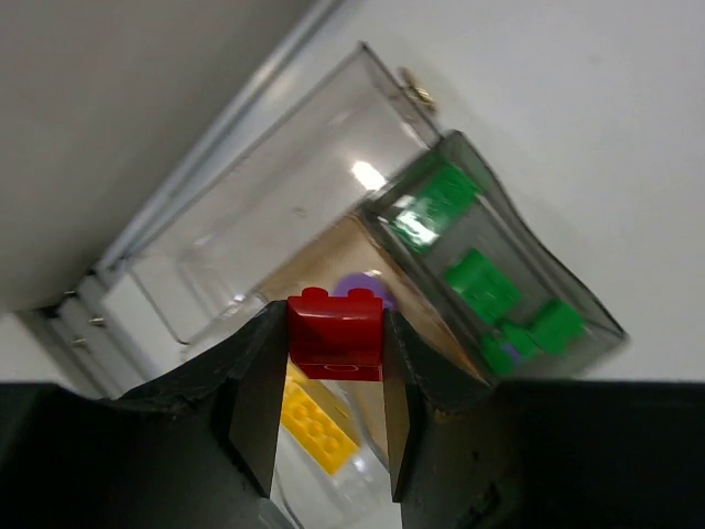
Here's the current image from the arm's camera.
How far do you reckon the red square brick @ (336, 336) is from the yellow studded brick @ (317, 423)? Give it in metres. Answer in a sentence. The distance of the red square brick @ (336, 336) from the yellow studded brick @ (317, 423) is about 0.196m.
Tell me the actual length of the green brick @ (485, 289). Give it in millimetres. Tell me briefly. The length of the green brick @ (485, 289) is about 49mm.
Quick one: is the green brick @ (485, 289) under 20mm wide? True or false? False
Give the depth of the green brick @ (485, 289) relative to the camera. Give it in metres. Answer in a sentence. The camera sees the green brick @ (485, 289) at a depth of 0.301m.
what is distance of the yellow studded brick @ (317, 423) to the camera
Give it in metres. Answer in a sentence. The distance between the lens and the yellow studded brick @ (317, 423) is 0.311m.
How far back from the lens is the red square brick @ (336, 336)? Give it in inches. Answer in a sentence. Looking through the camera, the red square brick @ (336, 336) is about 5.4in away.
